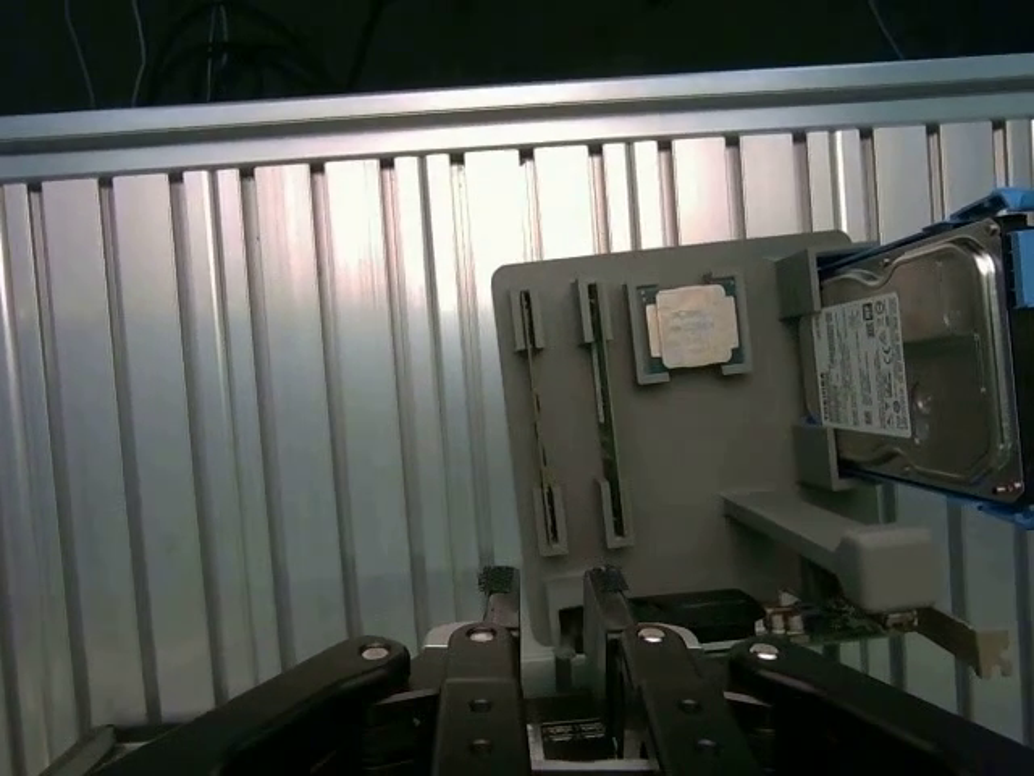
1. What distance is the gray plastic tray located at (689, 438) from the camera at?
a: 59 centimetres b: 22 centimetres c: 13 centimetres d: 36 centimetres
d
